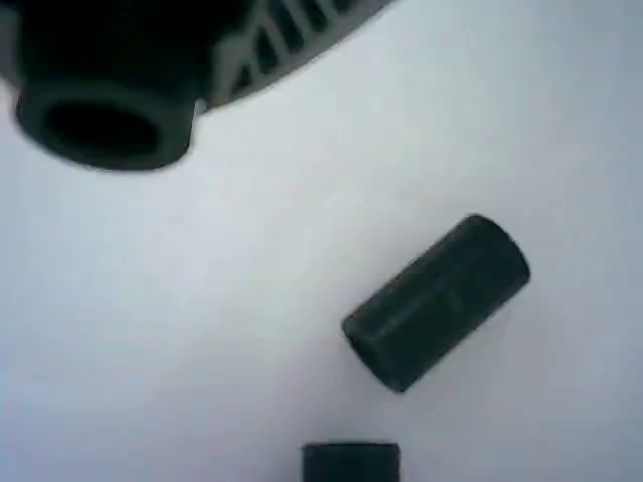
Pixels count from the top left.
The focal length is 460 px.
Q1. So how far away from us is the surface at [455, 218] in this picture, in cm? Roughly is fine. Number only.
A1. 22

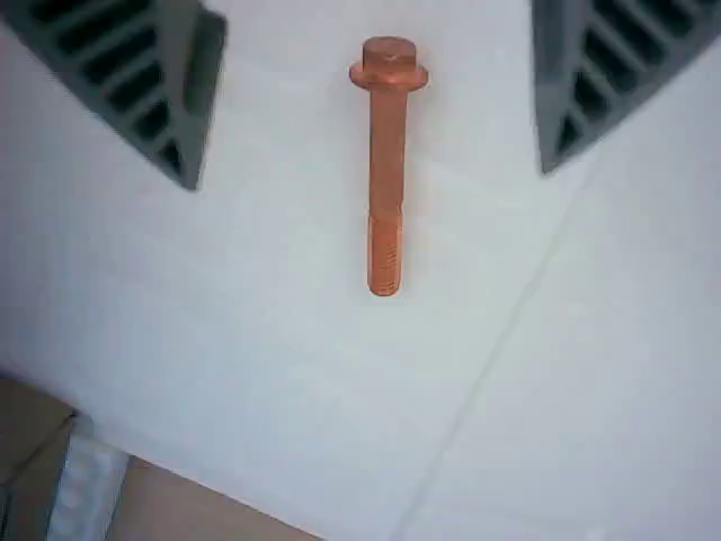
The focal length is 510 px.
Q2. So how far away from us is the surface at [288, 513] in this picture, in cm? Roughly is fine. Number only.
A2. 23

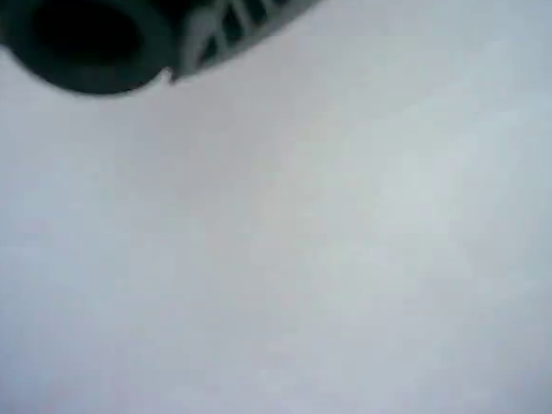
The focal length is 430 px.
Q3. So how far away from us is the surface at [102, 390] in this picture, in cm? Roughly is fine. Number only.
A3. 23

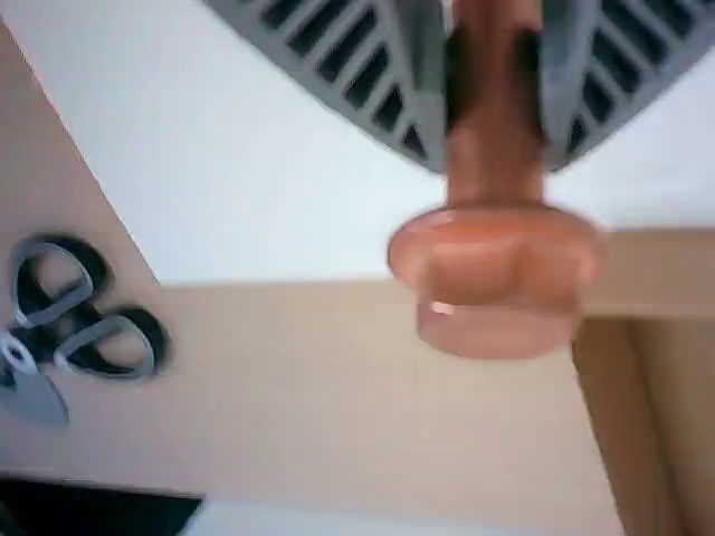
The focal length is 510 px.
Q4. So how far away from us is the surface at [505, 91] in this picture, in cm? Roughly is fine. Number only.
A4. 8

